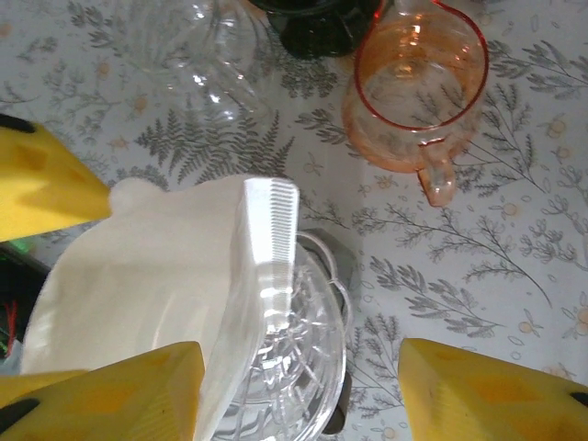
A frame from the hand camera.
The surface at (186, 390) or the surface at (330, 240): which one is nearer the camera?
the surface at (186, 390)
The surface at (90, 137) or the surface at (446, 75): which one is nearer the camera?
the surface at (446, 75)
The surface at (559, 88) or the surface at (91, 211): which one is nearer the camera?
the surface at (91, 211)
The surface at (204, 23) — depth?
approx. 33.2 cm
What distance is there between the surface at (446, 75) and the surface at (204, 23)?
approx. 22.2 cm
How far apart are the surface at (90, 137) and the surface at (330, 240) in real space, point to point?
approx. 26.5 cm
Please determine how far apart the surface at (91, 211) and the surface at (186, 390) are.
approx. 8.7 cm
